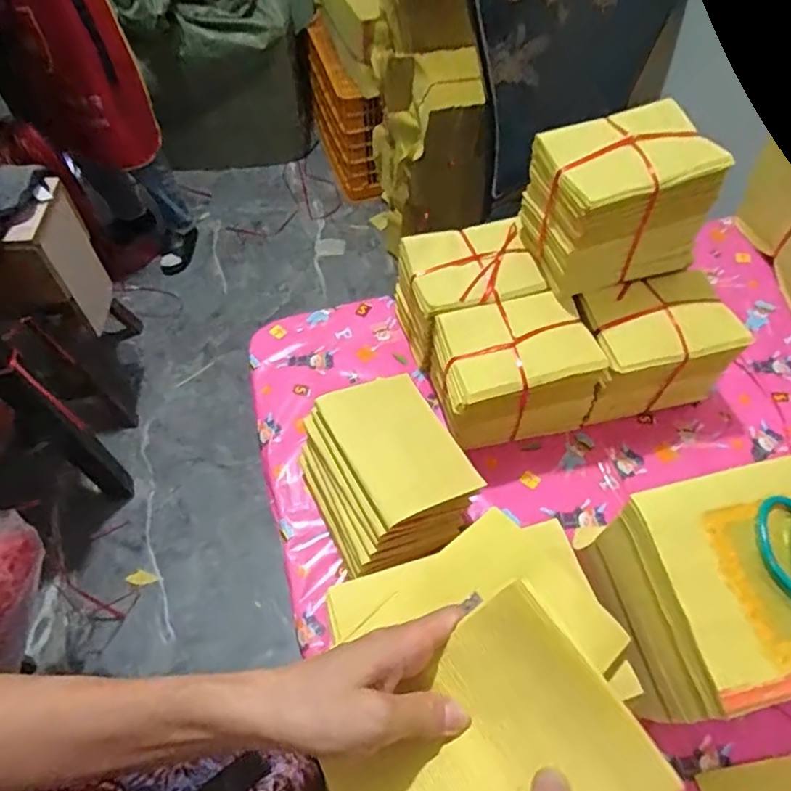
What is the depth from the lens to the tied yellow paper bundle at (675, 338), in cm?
71.4
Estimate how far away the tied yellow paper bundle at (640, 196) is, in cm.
64.7
